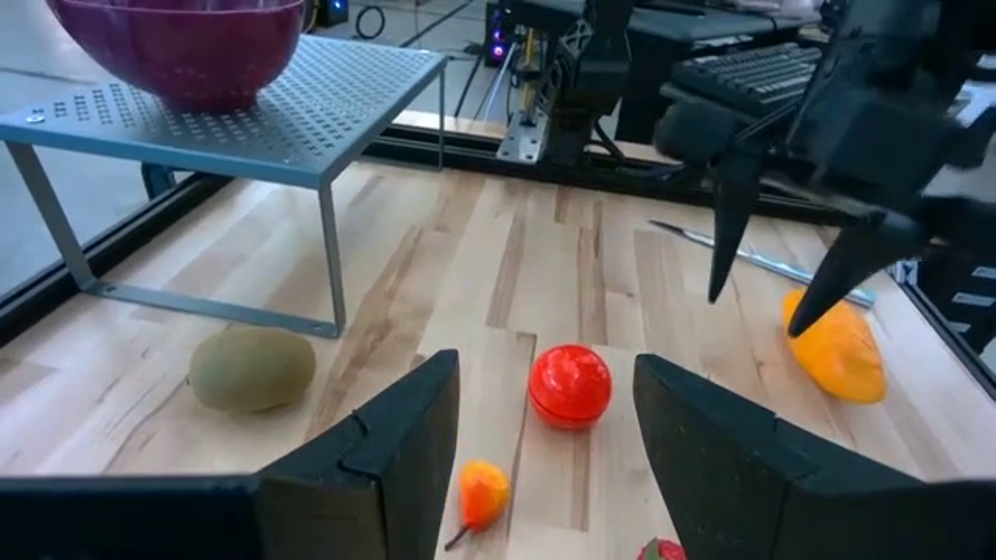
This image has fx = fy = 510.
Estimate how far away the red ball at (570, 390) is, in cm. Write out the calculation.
Actual size ≈ 5.2 cm
Opposite edges: (570, 346), (570, 428)
Size in the image = 428 − 346 = 82 px
Distance from the camera = focal length × actual size / size in the image = 510 × 5.2 / 82 = 32.3 cm
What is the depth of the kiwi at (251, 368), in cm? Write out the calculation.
Actual size ≈ 5.0 cm
Opposite edges: (251, 329), (251, 411)
Size in the image = 411 − 329 = 82 px
Distance from the camera = focal length × actual size / size in the image = 510 × 5.0 / 82 = 31.1 cm
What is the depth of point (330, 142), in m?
0.333
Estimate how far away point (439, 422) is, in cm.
8.5
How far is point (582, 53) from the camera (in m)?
0.516
